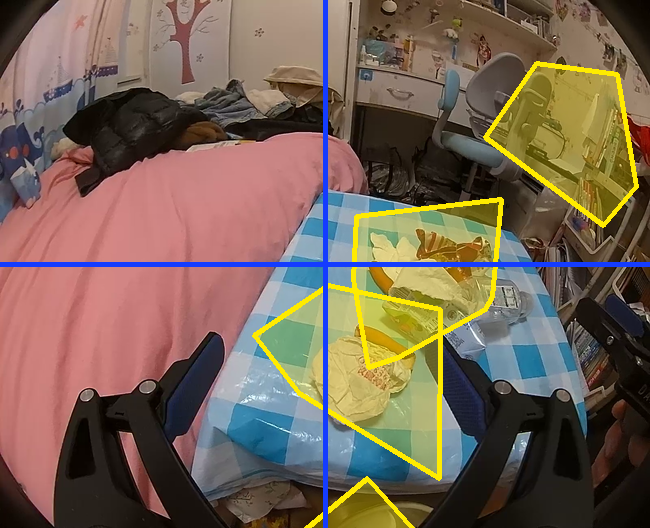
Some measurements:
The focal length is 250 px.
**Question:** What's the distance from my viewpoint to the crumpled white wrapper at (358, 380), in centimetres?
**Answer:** 19 cm

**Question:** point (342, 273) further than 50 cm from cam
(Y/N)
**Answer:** N

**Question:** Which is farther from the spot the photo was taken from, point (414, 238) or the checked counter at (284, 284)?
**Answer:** Point (414, 238)

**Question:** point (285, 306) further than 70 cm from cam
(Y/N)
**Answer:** N

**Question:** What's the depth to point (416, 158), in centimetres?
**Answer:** 148 cm

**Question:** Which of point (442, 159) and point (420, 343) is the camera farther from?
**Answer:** Point (442, 159)

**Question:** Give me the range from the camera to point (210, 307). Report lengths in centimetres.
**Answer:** 27 cm

